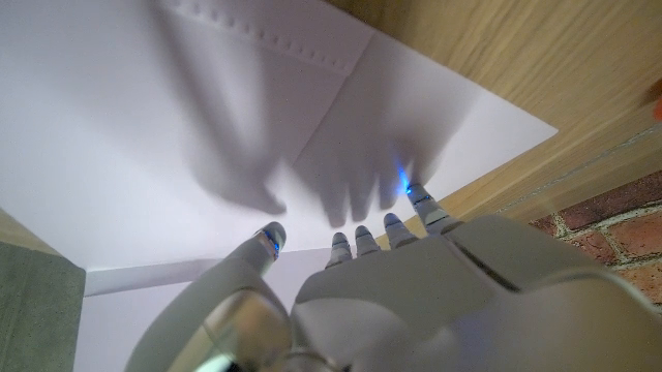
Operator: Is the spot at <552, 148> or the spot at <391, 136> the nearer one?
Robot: spot at <391, 136>
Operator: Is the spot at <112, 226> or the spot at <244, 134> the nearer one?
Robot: spot at <244, 134>
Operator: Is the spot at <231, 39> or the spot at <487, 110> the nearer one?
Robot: spot at <231, 39>
